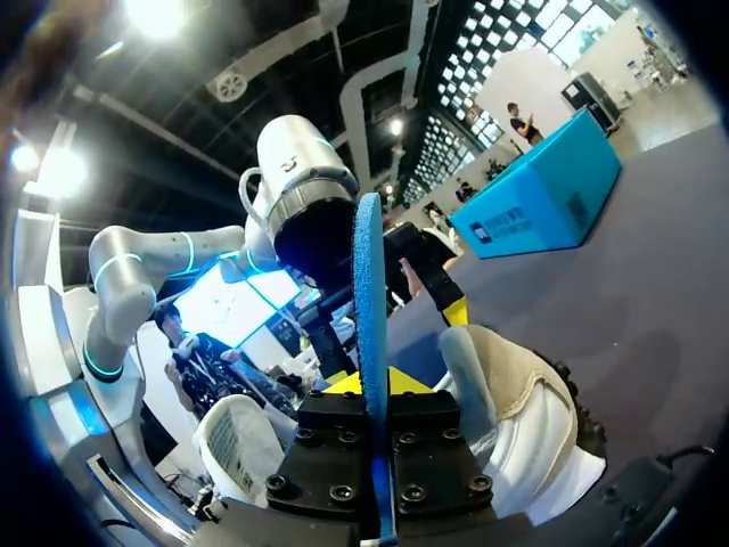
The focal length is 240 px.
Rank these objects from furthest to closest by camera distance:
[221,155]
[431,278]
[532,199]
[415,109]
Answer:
[415,109], [221,155], [532,199], [431,278]

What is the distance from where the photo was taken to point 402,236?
7.36 inches

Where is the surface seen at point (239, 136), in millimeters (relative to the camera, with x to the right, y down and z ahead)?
(-3167, -3239, 3987)

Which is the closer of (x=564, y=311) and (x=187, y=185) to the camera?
(x=564, y=311)

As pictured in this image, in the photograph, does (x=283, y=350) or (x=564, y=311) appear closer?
(x=564, y=311)

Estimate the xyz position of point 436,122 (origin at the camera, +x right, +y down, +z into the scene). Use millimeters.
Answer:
(1851, -5198, 6522)

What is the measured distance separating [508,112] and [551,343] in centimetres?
632.1

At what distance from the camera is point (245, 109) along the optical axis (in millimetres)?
3506

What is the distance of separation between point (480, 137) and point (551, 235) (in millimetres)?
7409

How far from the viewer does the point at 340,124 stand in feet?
18.248

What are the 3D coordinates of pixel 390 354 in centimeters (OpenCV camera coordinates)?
(2.2, 16.9, 52.6)

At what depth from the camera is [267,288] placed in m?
1.758

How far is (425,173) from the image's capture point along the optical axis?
7.694 metres

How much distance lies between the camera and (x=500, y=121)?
4535 mm

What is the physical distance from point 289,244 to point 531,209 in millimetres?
339

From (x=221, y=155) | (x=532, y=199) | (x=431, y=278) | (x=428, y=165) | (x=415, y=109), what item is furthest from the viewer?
(x=428, y=165)

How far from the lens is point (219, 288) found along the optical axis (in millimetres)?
1634

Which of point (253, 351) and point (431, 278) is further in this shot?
point (253, 351)

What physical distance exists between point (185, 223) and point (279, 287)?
501.3 centimetres

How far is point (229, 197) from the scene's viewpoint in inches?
201.17

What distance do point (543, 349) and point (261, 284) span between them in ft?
6.287

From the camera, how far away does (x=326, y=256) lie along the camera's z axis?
189 mm

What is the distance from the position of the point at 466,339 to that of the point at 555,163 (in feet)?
1.077
